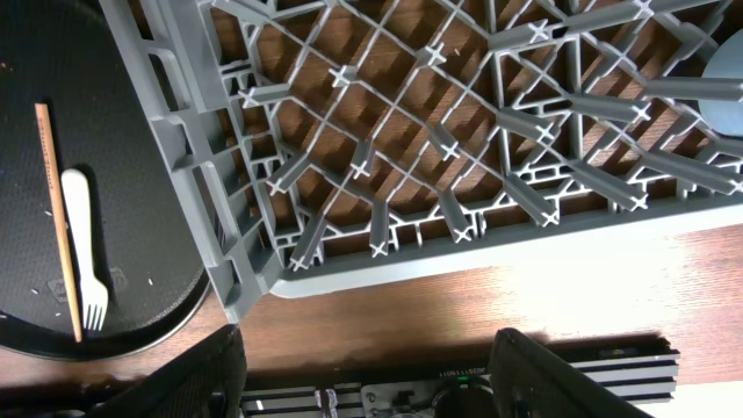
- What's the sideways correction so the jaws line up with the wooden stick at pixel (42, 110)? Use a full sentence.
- Relative to the jaws, the side-to-side position of the wooden stick at pixel (42, 110) is 0.274 m left.
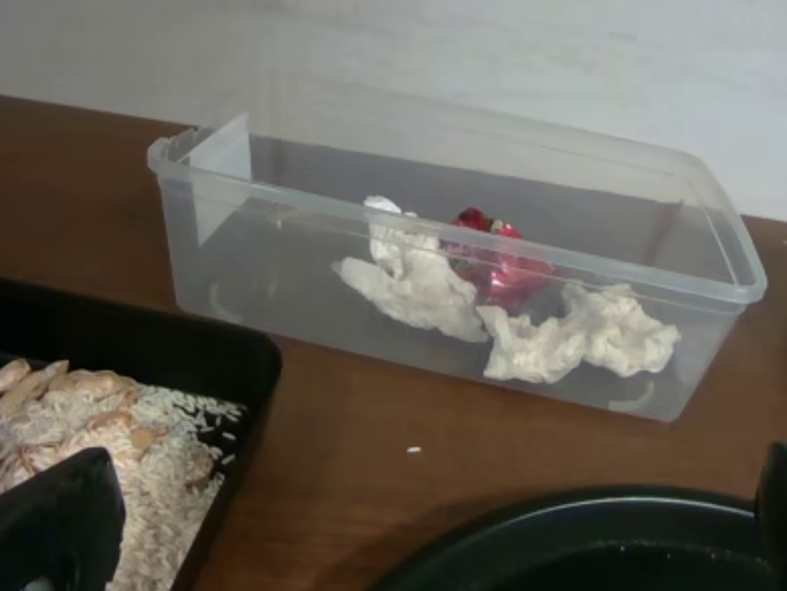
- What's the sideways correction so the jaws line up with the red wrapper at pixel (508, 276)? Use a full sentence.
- Relative to the jaws, the side-to-side position of the red wrapper at pixel (508, 276) is 0.030 m right.
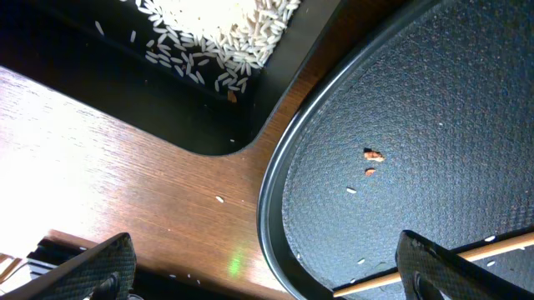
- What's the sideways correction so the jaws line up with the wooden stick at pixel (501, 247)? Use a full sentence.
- Relative to the jaws, the side-to-side position of the wooden stick at pixel (501, 247) is 0.171 m right.
